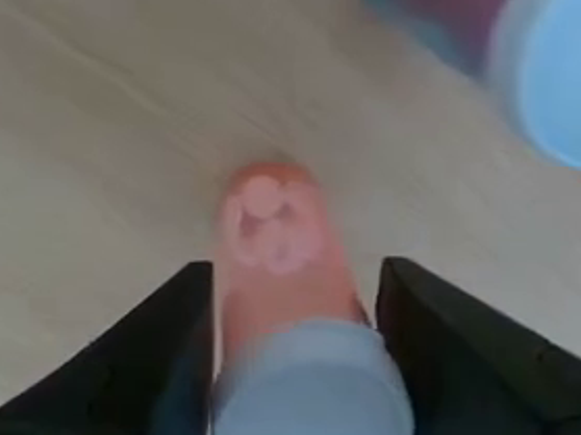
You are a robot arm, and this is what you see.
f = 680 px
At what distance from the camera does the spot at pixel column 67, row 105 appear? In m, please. Roughly 0.122 m from the viewpoint.
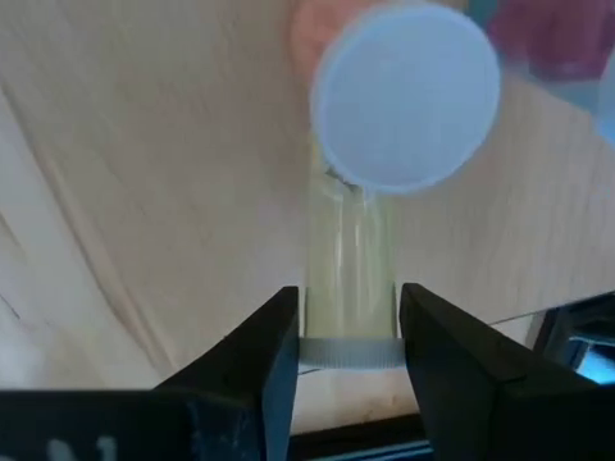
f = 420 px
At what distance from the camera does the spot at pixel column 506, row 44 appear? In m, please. Roughly 0.104 m from the viewpoint.
